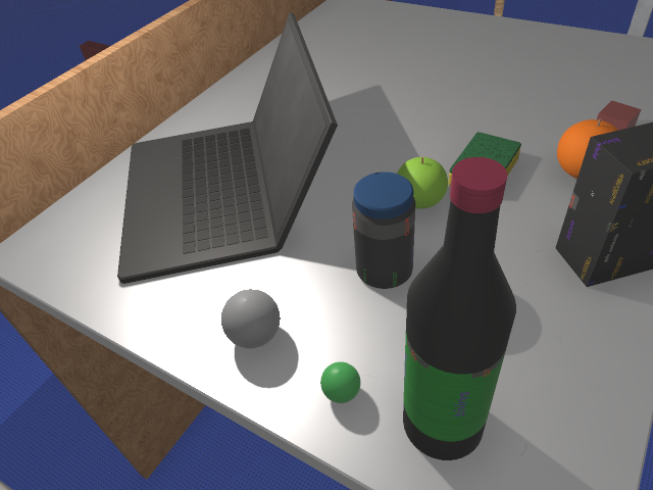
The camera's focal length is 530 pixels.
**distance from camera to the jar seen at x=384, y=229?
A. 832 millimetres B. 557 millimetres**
B. 557 millimetres

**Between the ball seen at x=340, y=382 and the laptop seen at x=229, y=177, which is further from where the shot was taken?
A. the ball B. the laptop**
B. the laptop

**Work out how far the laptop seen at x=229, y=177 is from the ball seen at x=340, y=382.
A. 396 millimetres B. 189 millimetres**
A. 396 millimetres

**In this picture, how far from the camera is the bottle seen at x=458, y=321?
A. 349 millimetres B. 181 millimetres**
A. 349 millimetres

